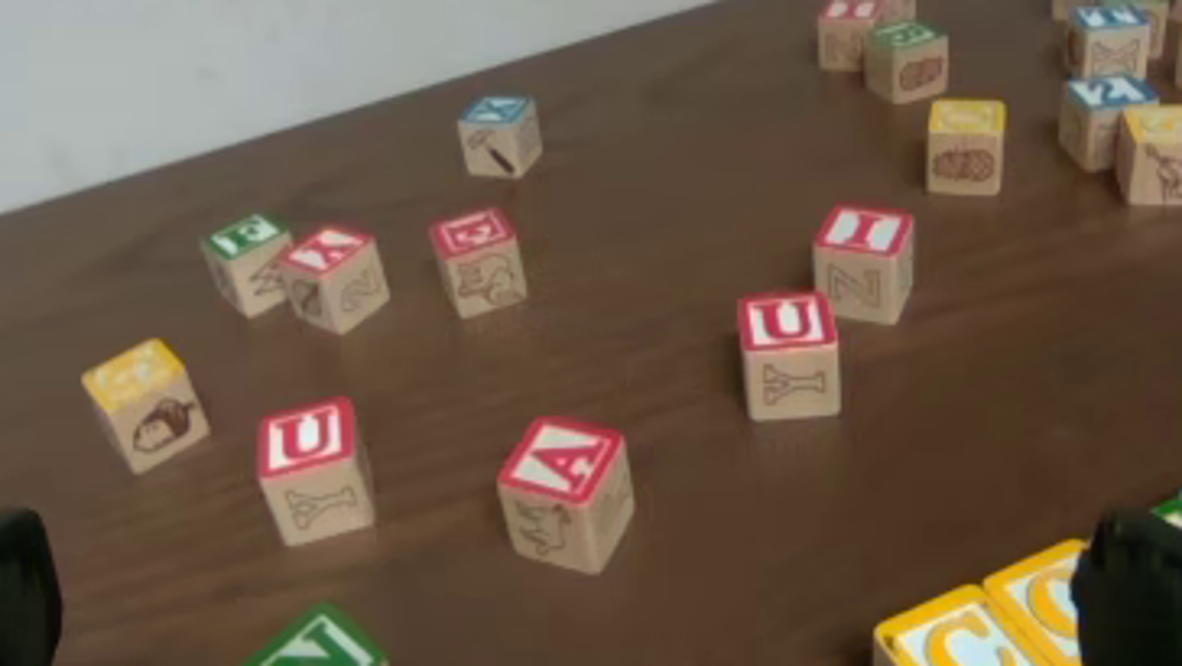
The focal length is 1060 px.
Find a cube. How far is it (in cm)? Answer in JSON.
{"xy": [566, 482], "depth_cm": 29.7}
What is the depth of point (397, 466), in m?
0.356
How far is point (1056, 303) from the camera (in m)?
0.378
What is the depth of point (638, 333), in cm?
40.0
